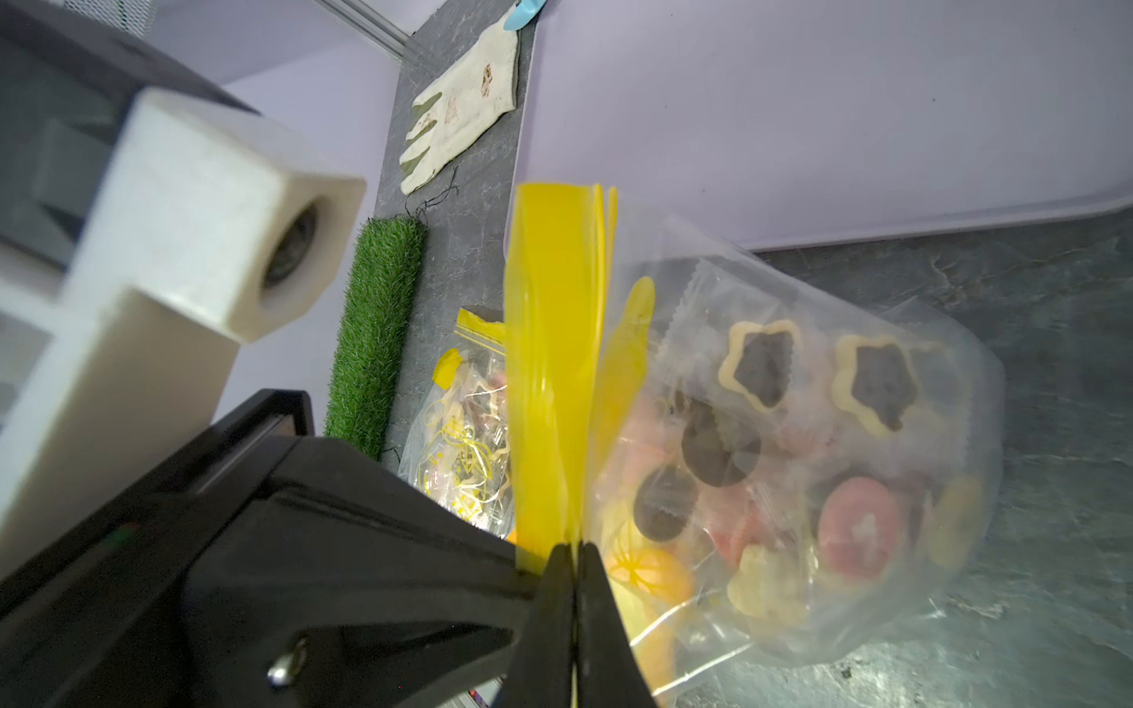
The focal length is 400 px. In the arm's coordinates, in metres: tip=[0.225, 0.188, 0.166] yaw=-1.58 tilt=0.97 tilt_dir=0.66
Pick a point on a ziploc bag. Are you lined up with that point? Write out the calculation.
Ziploc bag: at (454, 458)
Where the gripper would land if it went straight down: (570, 570)
Gap right in the picture ≈ -0.236 m
Gap up in the picture ≈ 0.017 m
Picture right, in the arm's axes = (cos(yaw), sin(yaw)) = (cos(-1.58), sin(-1.58)) = (-0.009, -1.000)
Picture up, in the arm's axes = (-sin(yaw), cos(yaw)) = (1.000, -0.009)
Move = gap right * picture right + gap up * picture up = -0.236 * (-0.009, -1.000) + 0.017 * (1.000, -0.009) = (0.019, 0.236) m
Goal = tip + move = (0.225, 0.188) + (0.019, 0.236) = (0.244, 0.424) m
Length of the move = sqrt(0.019^2 + 0.236^2) = 0.237 m
Lined up (within 0.02 m)? 0.237 >= 0.02, so no
